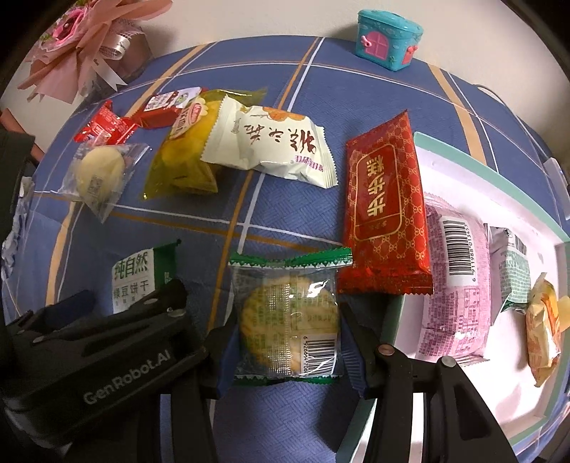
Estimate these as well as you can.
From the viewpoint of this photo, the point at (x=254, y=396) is 0.110 meters away.
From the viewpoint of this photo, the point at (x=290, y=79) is 0.189 meters away.
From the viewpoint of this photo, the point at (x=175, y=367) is 0.063 meters away.
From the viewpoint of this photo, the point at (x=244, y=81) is 0.194 meters away.
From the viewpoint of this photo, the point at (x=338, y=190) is 0.145 meters away.
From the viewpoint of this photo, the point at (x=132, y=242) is 0.143 meters away.
